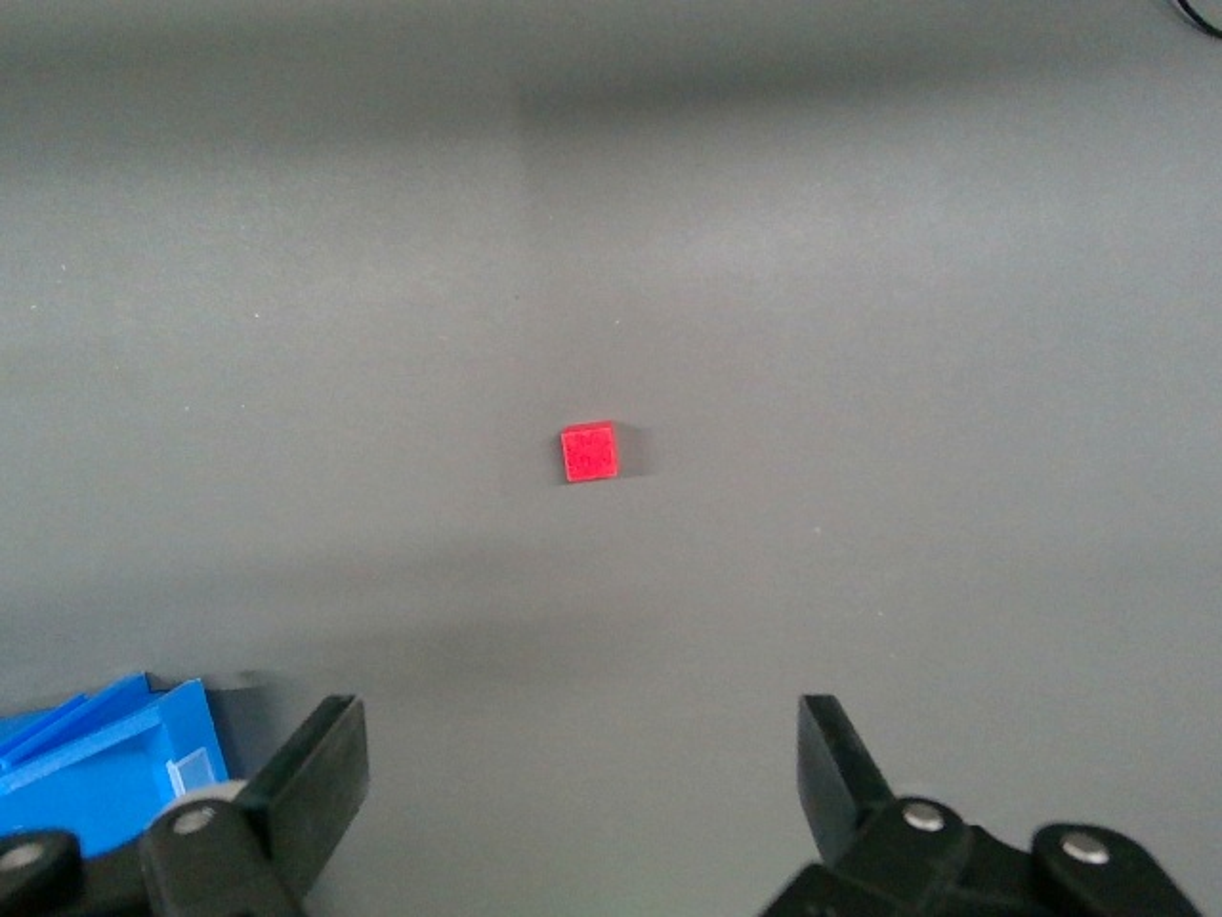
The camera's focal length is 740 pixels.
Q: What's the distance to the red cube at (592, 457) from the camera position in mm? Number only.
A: 559
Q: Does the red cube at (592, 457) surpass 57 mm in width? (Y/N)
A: N.
